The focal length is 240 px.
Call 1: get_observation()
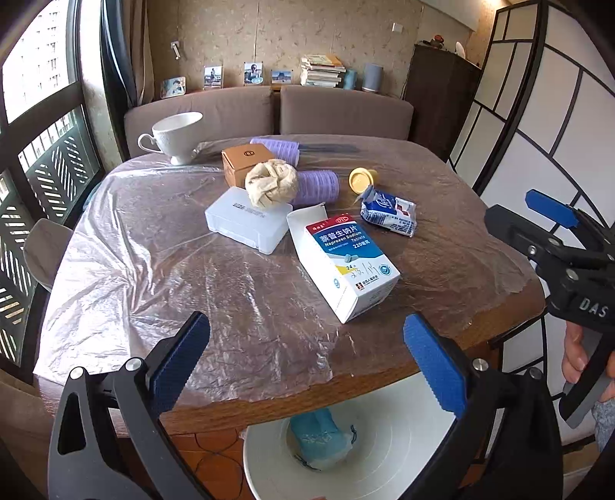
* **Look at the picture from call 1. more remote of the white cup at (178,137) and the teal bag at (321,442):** teal bag
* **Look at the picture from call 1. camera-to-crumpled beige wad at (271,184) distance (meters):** 0.207
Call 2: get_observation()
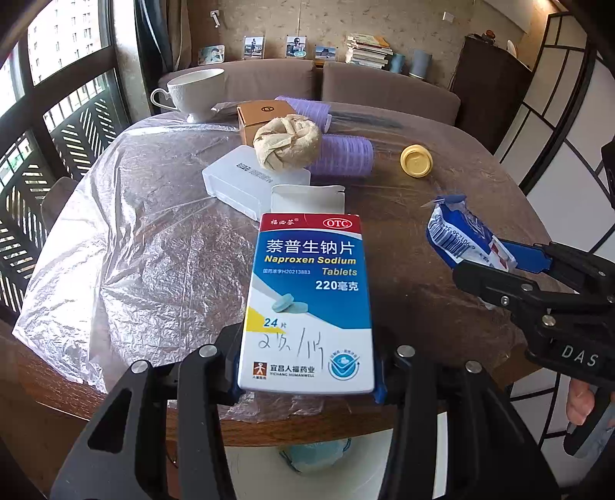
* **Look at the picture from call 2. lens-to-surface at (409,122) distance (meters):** 0.323
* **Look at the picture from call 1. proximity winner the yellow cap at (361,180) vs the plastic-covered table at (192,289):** plastic-covered table
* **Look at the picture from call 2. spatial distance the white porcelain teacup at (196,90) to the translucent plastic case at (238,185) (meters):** 0.185
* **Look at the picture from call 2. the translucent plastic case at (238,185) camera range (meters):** 0.163
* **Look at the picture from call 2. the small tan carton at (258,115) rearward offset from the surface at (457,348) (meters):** 0.064
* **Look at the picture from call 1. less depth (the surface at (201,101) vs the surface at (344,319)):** surface at (344,319)
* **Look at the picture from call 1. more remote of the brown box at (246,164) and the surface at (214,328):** brown box at (246,164)
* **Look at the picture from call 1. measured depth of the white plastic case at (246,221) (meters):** 0.212
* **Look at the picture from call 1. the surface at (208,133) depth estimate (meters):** 1.139
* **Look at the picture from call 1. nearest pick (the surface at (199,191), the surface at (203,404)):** surface at (203,404)
